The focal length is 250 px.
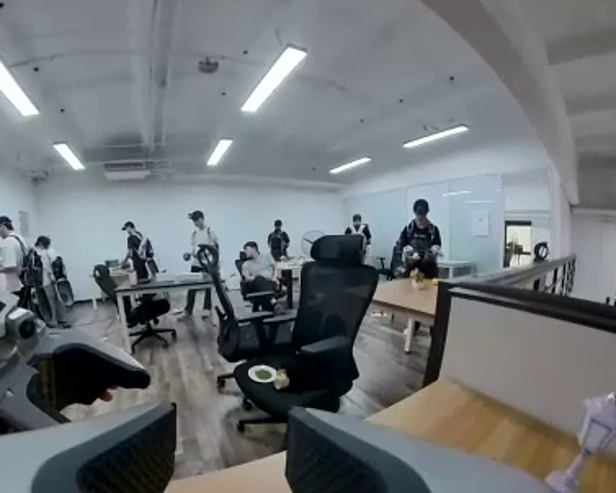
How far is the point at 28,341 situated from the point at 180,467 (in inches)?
54.66

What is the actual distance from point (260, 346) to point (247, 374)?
275 mm

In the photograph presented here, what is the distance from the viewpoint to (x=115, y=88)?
101.71 inches

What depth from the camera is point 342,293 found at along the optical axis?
1.351 m

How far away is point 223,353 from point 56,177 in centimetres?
603.5

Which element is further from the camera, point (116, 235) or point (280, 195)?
point (280, 195)

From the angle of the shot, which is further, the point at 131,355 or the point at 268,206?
the point at 268,206

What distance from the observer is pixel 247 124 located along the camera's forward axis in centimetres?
483.8

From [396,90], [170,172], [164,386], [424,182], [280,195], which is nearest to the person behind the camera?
[164,386]

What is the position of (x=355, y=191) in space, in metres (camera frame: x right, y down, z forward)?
(1.318, -1.503, 7.110)

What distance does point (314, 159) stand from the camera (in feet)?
22.463

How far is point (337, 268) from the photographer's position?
1424 millimetres

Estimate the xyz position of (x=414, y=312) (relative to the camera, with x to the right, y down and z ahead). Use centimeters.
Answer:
(61.7, 35.4, 140.2)

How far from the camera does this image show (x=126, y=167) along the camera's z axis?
14.197 feet

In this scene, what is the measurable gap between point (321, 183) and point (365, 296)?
5940 millimetres

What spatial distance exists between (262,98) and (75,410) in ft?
11.989

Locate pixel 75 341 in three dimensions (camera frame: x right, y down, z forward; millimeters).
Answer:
(-221, 88, 157)

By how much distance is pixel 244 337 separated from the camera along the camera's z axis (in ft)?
5.327

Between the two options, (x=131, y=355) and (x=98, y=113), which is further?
(x=98, y=113)

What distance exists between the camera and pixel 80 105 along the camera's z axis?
2.535m

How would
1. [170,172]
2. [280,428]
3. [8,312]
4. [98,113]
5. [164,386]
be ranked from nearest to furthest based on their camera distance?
[8,312] < [280,428] < [164,386] < [98,113] < [170,172]

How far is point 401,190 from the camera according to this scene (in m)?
6.132

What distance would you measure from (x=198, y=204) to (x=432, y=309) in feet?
17.541
